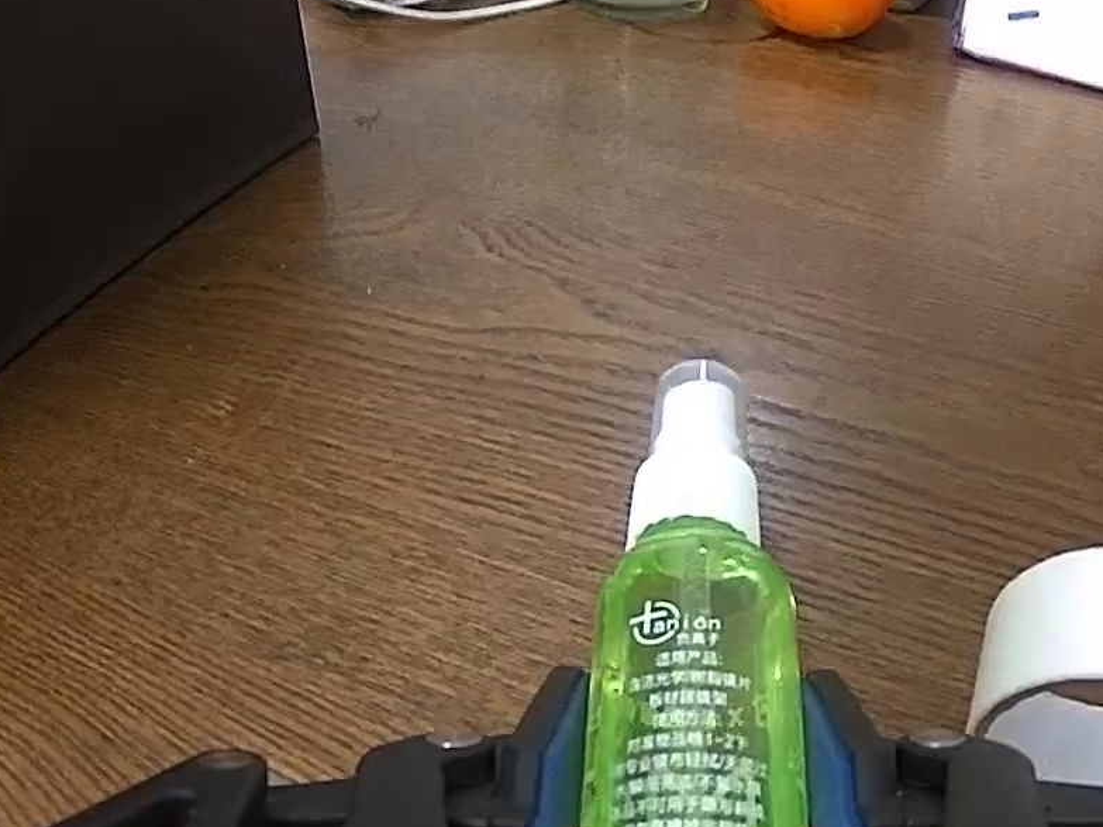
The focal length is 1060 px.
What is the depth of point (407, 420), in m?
0.234
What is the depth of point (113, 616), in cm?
18.4
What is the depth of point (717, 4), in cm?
46.1
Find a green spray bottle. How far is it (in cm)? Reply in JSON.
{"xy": [699, 736], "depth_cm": 11.6}
